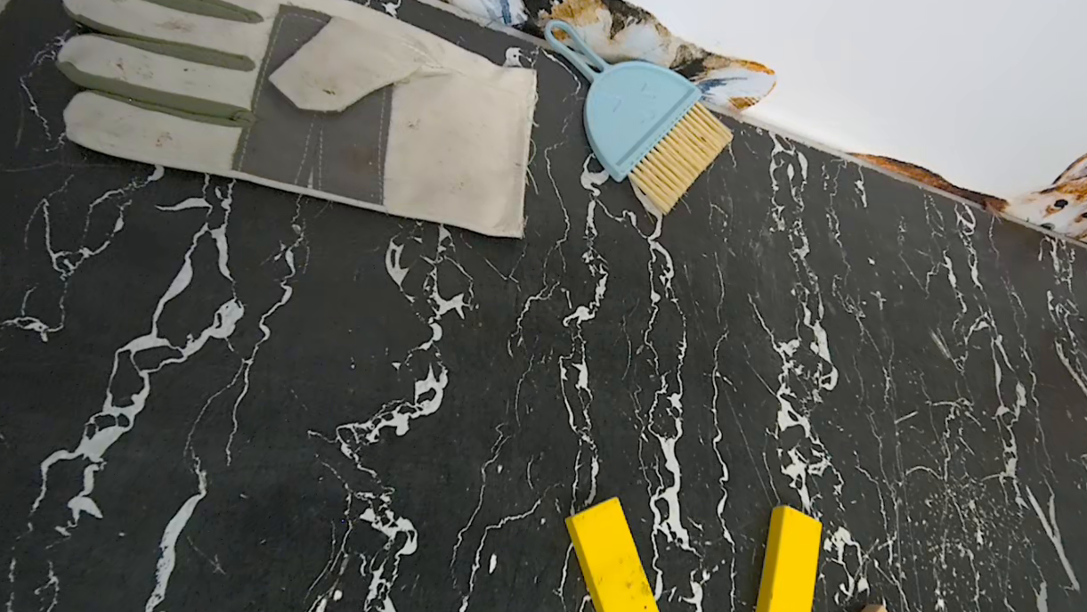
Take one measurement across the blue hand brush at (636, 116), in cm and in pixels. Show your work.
Actual size ≈ 15.2 cm
Opposite edges: (546, 34), (700, 173)
Size in pixels = √((700 − 546)² + (173 − 34)²) = 207 px
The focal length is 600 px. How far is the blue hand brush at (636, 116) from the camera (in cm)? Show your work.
Depth = focal length × actual size / size in pixels = 600 × 15.2 / 207 = 44.1 cm
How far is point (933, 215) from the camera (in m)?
0.561
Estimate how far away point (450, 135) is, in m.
0.383
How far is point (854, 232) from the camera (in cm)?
50.8
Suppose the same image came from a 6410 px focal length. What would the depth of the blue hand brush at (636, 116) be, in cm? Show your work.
Depth = focal length × actual size / size in pixels = 6410 × 15.2 / 207 = 470.7 cm
